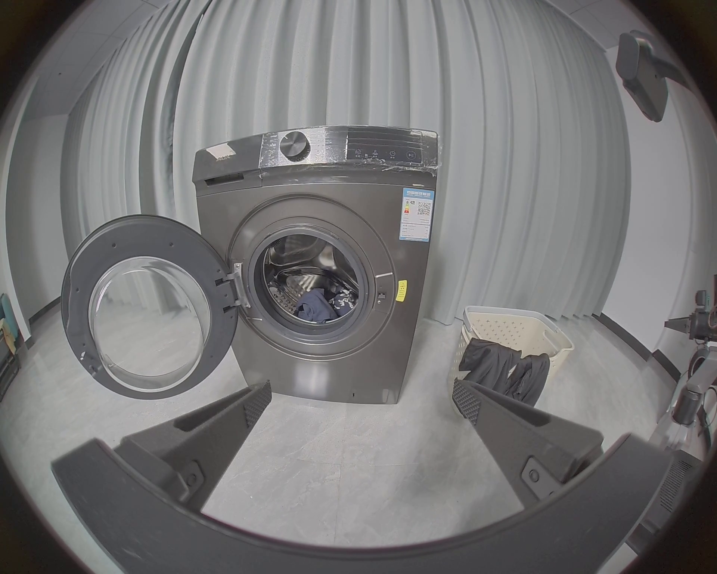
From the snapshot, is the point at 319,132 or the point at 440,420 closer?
the point at 319,132

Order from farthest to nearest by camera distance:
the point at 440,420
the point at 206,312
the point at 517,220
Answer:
the point at 517,220 → the point at 440,420 → the point at 206,312

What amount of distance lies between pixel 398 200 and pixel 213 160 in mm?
455

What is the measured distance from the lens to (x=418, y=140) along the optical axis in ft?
1.084

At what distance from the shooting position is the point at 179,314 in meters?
0.362

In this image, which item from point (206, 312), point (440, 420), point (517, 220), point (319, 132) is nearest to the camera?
point (319, 132)

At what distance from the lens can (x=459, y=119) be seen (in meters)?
0.731

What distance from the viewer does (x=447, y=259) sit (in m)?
1.040

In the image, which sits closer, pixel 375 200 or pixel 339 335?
pixel 375 200

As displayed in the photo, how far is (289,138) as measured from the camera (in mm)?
331

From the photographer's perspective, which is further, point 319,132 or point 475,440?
point 475,440

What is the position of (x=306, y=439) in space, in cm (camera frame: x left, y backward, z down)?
(17.4, -52.8, 51.1)

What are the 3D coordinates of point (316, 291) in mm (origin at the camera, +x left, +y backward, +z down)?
(145, -663, 19)

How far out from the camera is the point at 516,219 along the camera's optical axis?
90.5 centimetres

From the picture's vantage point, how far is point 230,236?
0.439m

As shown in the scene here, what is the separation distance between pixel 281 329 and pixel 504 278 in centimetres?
126.1

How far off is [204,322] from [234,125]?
39.57 inches

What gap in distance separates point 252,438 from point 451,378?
778mm

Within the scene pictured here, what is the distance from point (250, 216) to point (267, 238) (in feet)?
0.236

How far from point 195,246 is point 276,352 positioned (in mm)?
390

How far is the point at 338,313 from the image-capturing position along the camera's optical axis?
74.8 centimetres

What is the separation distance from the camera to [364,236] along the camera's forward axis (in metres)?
0.428

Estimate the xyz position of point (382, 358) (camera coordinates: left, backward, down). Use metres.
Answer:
(-0.071, -0.557, 0.216)
